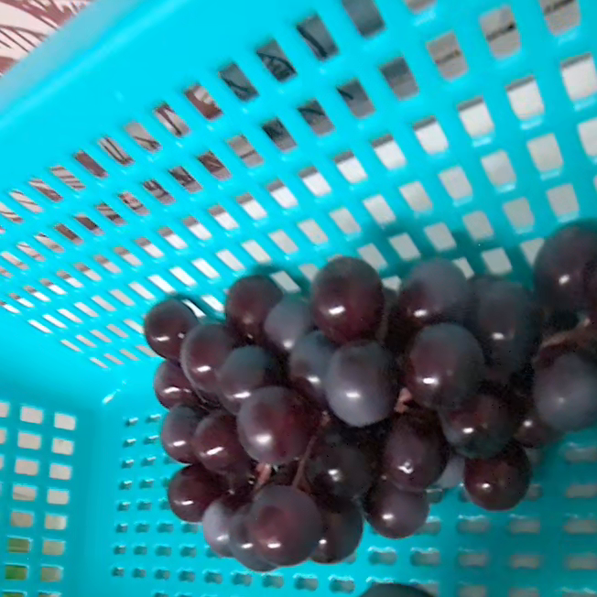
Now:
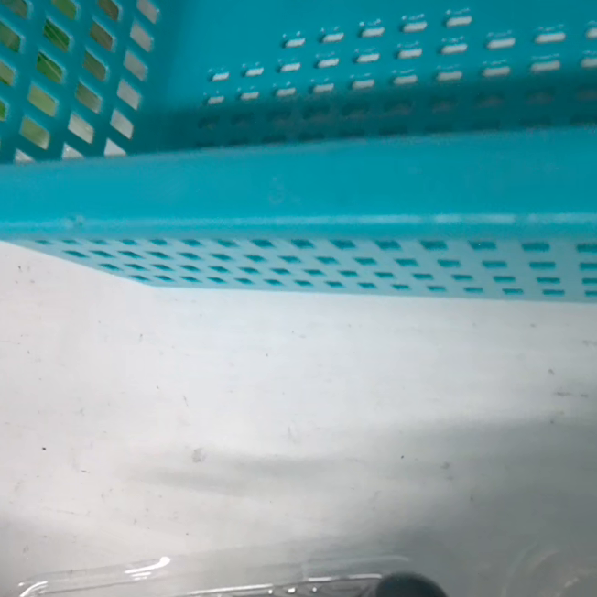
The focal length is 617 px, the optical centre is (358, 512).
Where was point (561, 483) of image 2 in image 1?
out of view
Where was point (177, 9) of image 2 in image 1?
out of view
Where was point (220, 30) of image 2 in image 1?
out of view
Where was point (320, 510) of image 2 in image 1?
out of view
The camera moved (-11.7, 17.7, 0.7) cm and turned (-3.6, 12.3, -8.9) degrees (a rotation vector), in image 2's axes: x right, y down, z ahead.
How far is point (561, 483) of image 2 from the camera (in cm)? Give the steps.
Same point in image 1: out of view, so can't triangulate
Depth ≈ 17.5 cm
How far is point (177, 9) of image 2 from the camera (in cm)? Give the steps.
Same point in image 1: out of view, so can't triangulate
Depth ≈ 23.6 cm
